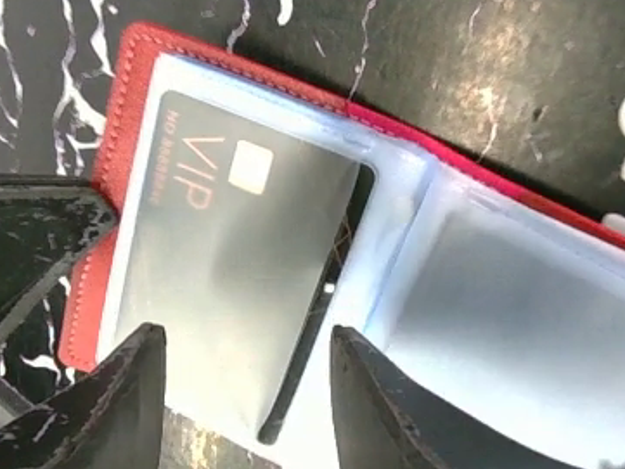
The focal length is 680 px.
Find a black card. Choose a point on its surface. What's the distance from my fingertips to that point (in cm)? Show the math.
Where the fingertips would meet: at (249, 346), depth: about 14.9 cm
Black card: at (248, 206), depth: about 16.0 cm
Forward = object depth - fingertip depth = 16.0 - 14.9 = 1.1 cm
Right of the fingertips: about 0.0 cm
Down from the fingertips: about -3.2 cm
Total distance = sqrt(forward^2 + right^2 + down^2) = sqrt(1.1^2 + 0.0^2 + (-3.2)^2) = 3.4 cm
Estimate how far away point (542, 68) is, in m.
0.130
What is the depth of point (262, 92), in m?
0.151
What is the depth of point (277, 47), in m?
0.164
